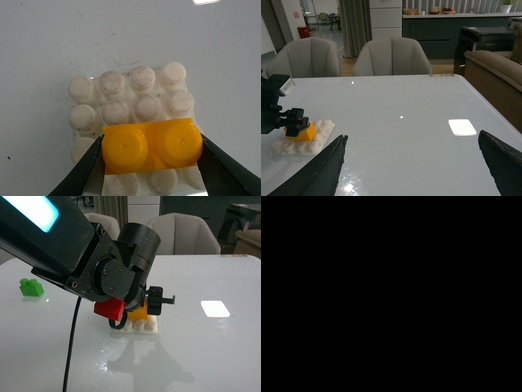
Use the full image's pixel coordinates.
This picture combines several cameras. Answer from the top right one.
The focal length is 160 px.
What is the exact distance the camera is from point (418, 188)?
0.343 m

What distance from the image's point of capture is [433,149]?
0.435 m

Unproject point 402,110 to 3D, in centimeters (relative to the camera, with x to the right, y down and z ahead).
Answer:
(3.7, 4.0, 60.2)

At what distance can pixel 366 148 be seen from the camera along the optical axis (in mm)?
441

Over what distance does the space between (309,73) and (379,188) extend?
93.3cm

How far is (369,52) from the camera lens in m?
0.994

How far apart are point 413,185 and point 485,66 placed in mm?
1346

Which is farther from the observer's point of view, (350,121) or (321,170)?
(350,121)

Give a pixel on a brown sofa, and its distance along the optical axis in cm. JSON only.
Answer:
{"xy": [498, 69], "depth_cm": 122.3}

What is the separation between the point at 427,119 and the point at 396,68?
571 mm

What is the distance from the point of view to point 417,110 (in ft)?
1.969

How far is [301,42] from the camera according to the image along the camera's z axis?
3.290 ft

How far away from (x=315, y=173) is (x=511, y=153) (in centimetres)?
8.9

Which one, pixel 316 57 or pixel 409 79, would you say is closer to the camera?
pixel 409 79

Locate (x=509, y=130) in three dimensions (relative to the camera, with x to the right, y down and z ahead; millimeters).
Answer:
(364, 95, 496)

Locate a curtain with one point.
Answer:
[354,25]

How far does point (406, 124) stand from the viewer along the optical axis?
0.530 metres

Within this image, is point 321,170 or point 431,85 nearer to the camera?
point 321,170

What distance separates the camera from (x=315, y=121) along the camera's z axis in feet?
1.632
